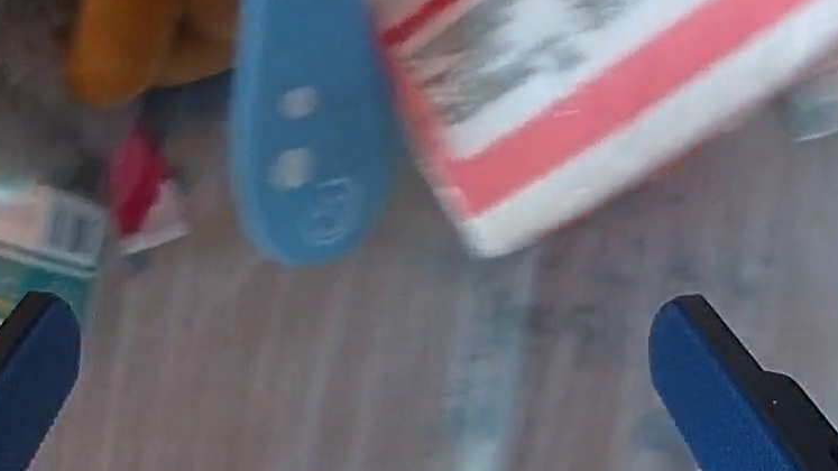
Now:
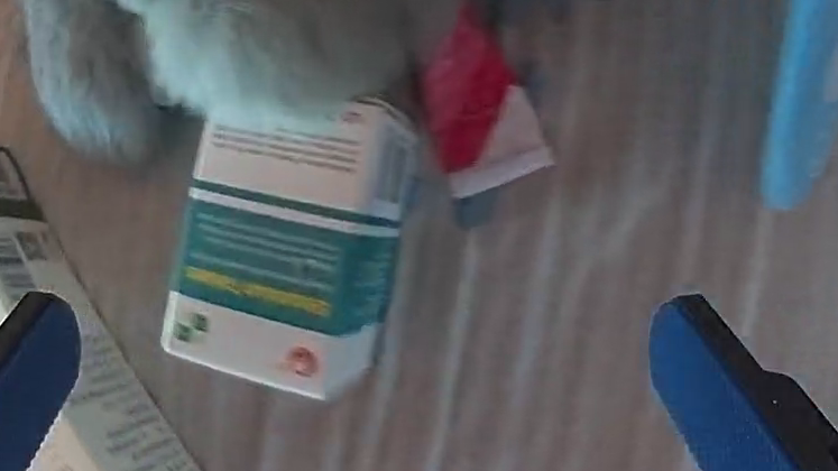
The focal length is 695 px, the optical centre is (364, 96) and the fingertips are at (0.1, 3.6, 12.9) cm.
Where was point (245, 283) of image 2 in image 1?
out of view
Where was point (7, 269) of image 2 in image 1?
out of view
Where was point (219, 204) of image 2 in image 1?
out of view
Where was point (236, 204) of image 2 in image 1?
out of view
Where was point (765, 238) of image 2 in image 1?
[343, 293]
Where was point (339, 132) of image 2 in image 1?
[27, 204]
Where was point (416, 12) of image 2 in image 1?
[82, 130]
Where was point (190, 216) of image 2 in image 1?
out of view
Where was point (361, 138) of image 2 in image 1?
[38, 209]
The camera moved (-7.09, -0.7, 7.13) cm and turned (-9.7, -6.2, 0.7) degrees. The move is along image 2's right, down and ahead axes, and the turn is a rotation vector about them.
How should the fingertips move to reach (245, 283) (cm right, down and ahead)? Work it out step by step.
In image 1: out of view, so can't triangulate
Depth ≈ 11.9 cm
Right of the camera = (x - centre x) * depth / focal length = (245 - 364) * 11.9 / 695 = -2.0 cm
Down from the camera = (y - centre y) * depth / focal length = (283 - 96) * 11.9 / 695 = 3.2 cm
From the fingertips = (right, down, depth) - fingertips = (-2.0, 3.2, 11.9) - (0.1, 3.6, 12.9) = (-2.1, -0.4, -1.0) cm
Between the fingers? maybe
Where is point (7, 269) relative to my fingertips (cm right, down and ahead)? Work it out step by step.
In image 1: out of view, so can't triangulate
Depth ≈ 14.4 cm
Right of the camera ≈ -8.4 cm
Down from the camera ≈ 4.1 cm
From the fingertips = (right, down, depth) - fingertips = (-8.4, 4.1, 14.4) - (0.1, 3.6, 12.9) = (-8.5, 0.5, 1.5) cm
Between the fingers? no
